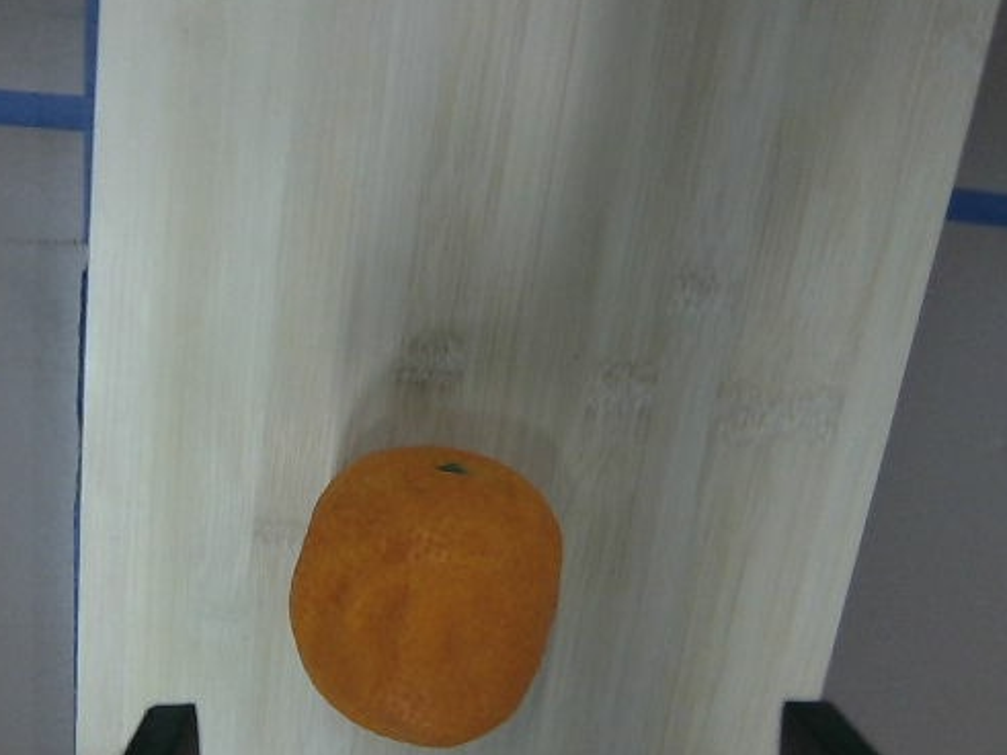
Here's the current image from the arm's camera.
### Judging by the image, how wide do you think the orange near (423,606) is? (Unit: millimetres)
67 mm

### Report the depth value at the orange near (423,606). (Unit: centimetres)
22.9 cm

